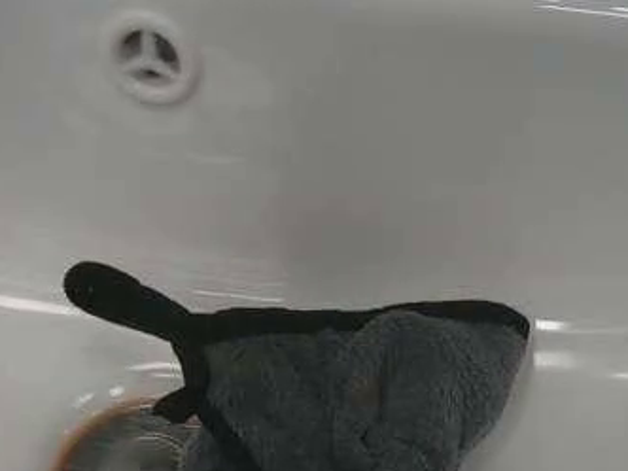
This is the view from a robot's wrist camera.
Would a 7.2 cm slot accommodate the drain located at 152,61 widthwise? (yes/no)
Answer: Yes.
